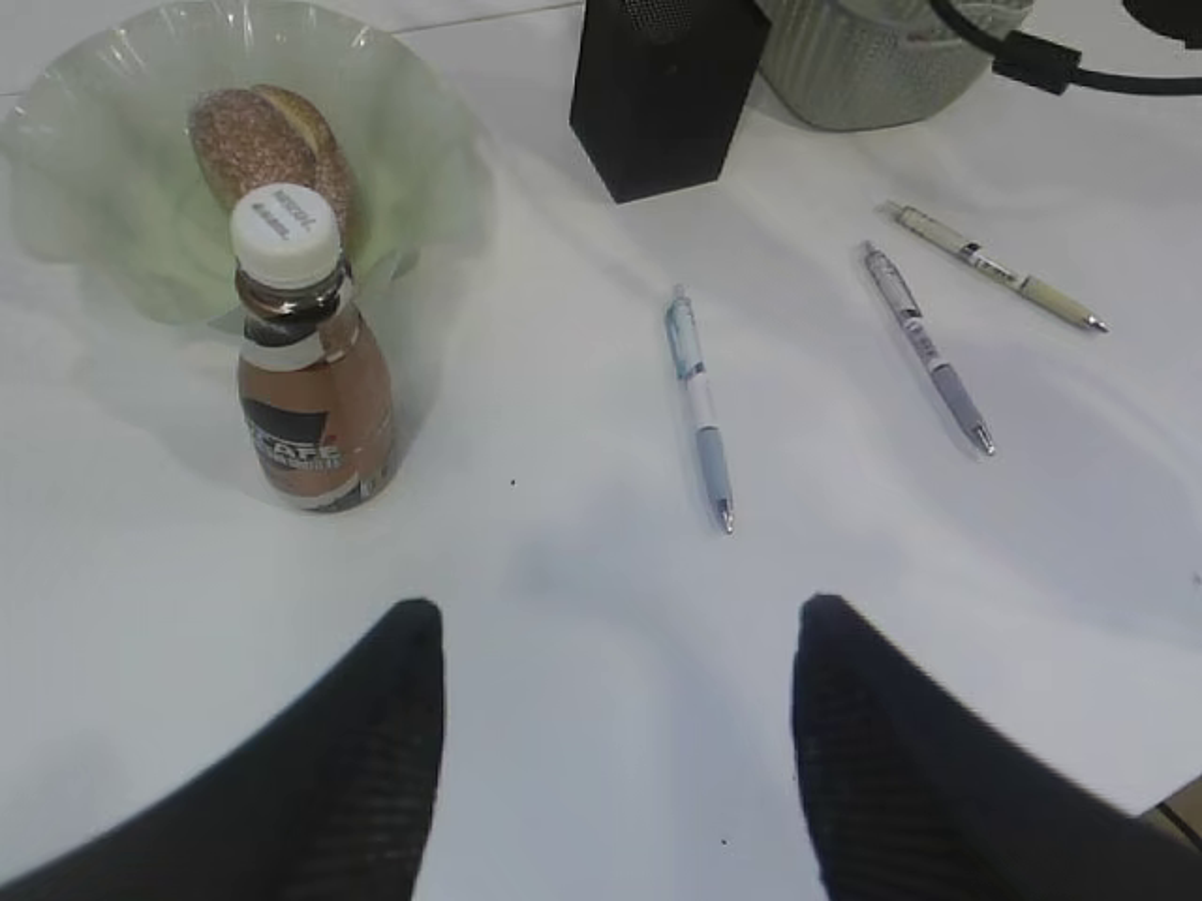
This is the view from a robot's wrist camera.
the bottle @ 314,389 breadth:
4.8 cm
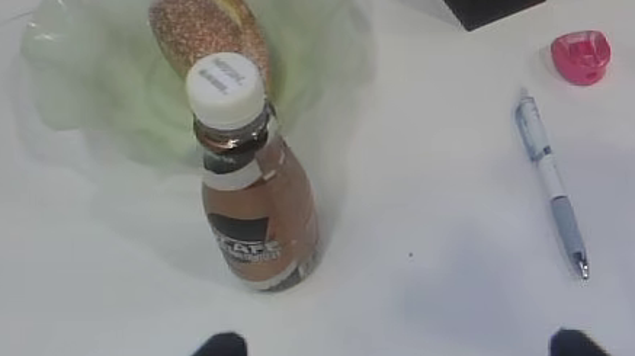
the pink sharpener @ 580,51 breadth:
3.9 cm
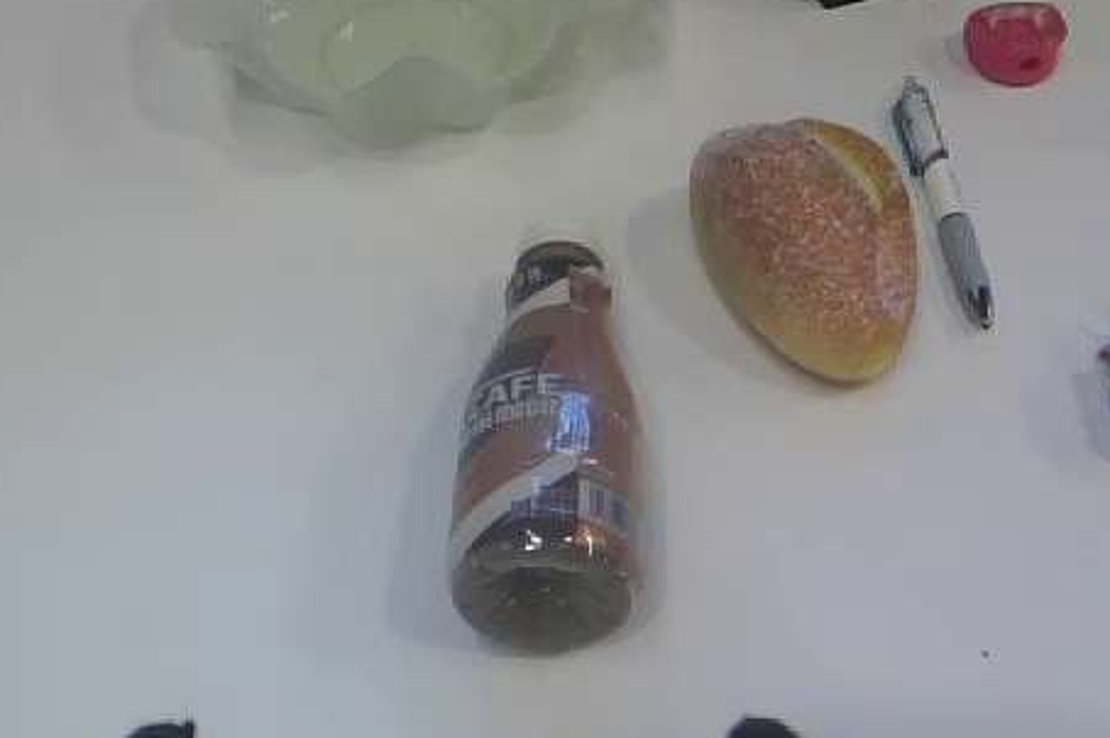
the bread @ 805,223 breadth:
7.0 cm
